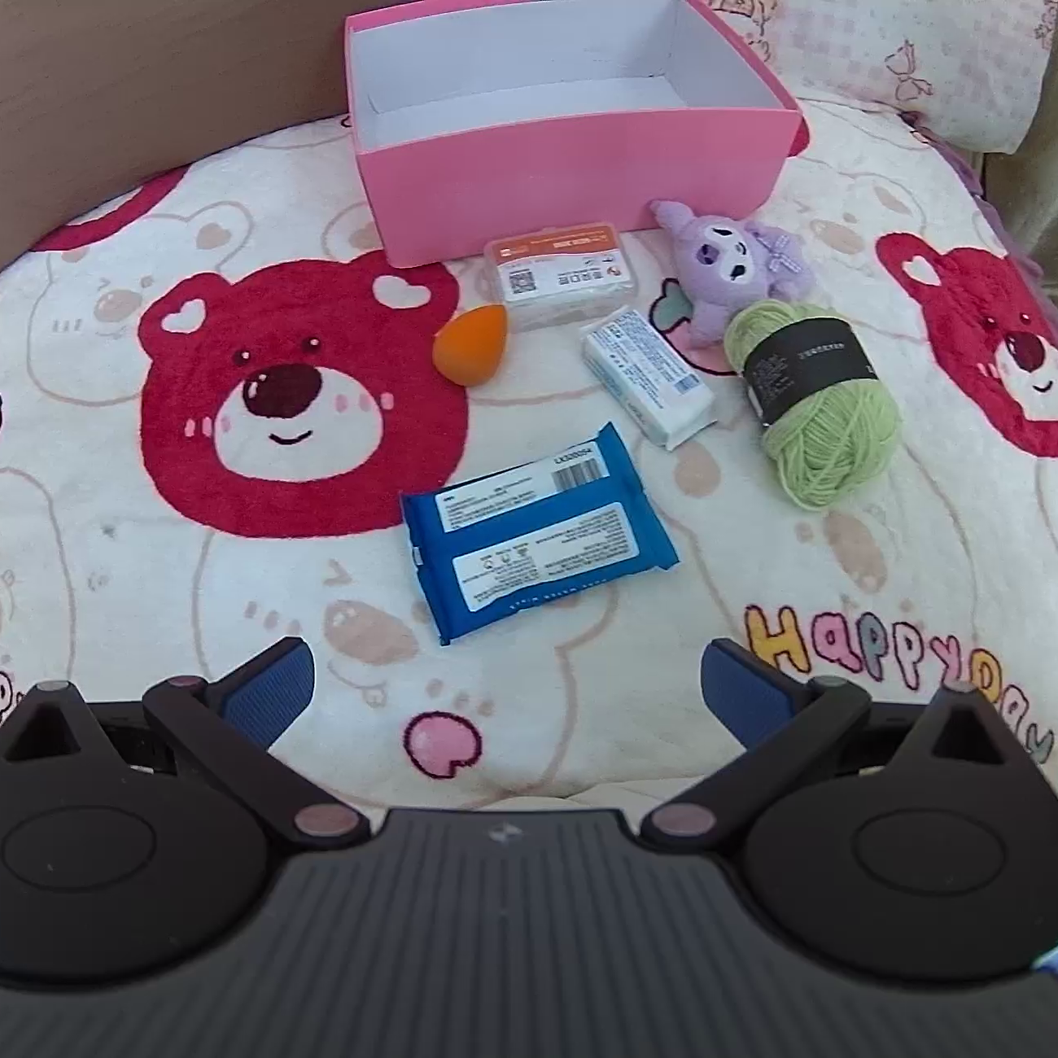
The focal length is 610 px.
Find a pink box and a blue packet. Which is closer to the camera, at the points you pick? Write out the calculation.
Pink box: at (578, 187), depth ≈ 34.3 cm
Blue packet: at (537, 529), depth ≈ 30.5 cm
Depths: 30.5 < 34.3
Answer: blue packet
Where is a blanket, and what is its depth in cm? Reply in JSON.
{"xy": [89, 504], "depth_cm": 34.1}
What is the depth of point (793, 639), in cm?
29.2
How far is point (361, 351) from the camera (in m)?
0.370
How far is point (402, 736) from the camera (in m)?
0.278
